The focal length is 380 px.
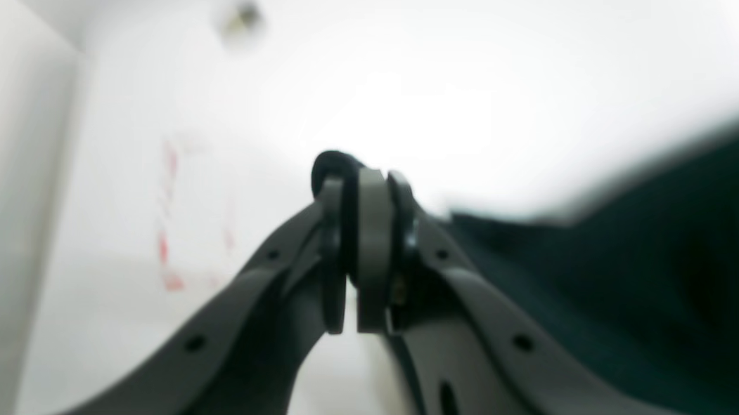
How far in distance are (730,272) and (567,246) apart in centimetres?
9.8

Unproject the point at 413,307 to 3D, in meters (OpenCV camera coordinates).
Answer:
(0.011, 0.025, 0.095)

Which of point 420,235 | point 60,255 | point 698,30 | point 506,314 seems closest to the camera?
point 506,314

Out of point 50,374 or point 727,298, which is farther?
point 50,374

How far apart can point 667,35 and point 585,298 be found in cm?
24.5

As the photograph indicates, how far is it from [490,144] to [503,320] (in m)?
0.29

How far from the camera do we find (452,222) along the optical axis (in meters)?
0.31

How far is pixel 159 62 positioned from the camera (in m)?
0.50

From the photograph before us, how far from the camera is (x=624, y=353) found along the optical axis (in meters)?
0.23

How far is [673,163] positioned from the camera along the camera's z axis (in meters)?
0.28

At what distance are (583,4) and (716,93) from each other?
0.14 meters

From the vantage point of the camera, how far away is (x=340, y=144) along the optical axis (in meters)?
0.37

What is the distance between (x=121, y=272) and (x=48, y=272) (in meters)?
0.10

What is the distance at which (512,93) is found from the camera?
0.35 metres

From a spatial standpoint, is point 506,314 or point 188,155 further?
point 188,155

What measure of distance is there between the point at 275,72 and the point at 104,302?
0.994ft

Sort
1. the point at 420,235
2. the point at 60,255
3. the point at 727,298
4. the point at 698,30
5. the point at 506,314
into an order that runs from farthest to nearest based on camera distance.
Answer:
the point at 60,255 → the point at 698,30 → the point at 727,298 → the point at 420,235 → the point at 506,314

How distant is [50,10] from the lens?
575 millimetres

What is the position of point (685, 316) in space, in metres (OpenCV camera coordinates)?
(0.202, 0.070, 0.244)

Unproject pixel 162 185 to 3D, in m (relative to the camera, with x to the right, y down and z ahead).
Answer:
(-0.227, -0.025, 0.414)

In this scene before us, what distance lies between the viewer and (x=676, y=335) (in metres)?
0.24

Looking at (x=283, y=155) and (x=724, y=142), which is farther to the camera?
(x=283, y=155)

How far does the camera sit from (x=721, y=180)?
27.1 centimetres
